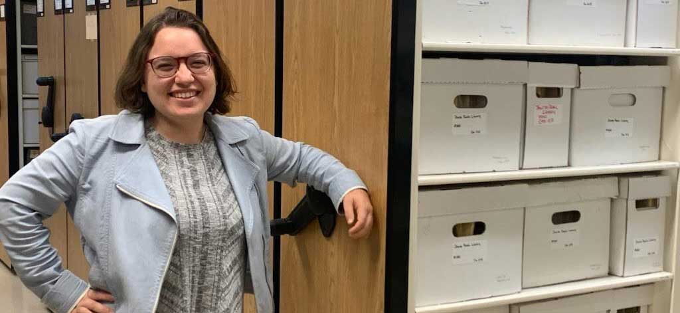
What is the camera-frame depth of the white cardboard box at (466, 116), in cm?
194.0
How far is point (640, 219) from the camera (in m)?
2.27
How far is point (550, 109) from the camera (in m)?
2.09
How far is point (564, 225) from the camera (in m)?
2.17
